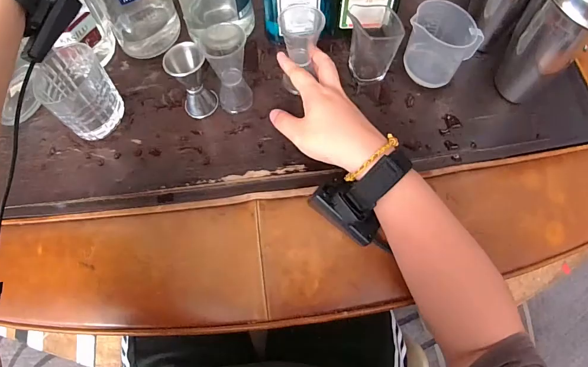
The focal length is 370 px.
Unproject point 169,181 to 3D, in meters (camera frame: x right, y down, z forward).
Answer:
(-0.136, -0.001, 0.382)

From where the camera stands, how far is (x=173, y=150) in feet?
1.304

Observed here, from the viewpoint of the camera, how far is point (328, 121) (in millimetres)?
314

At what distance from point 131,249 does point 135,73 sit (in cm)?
23.6

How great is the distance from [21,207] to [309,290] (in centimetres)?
37.2

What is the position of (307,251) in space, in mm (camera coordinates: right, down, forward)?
(14, 66, 353)

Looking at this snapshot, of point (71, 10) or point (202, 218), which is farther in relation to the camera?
point (202, 218)

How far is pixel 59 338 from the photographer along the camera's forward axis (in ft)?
2.352

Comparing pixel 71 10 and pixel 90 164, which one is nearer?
pixel 71 10

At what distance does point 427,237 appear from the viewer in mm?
288

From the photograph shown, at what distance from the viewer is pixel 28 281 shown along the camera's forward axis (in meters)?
0.333

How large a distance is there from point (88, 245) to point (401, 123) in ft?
1.262

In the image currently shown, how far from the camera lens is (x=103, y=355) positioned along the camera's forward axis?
71.5 cm

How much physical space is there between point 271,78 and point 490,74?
303 millimetres

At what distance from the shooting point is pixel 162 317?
330 mm

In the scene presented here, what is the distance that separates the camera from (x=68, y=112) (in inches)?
13.50

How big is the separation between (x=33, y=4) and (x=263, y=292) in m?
0.331

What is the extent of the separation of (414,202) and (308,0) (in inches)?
9.94

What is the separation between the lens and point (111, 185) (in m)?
0.382

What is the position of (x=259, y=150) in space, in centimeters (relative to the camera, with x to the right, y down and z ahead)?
(-3.8, -3.5, 39.3)
